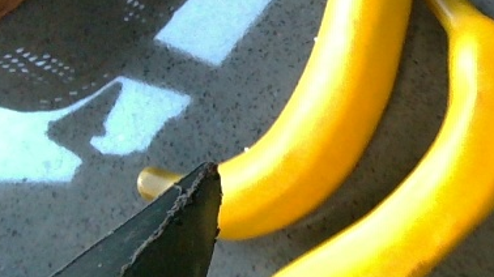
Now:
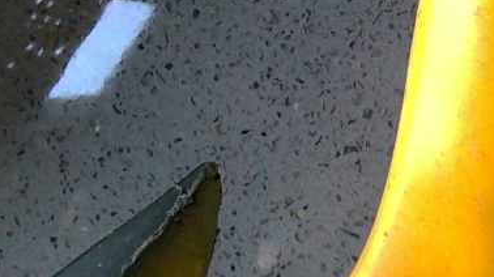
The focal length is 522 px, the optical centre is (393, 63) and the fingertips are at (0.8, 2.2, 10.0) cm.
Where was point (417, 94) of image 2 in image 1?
[329, 25]
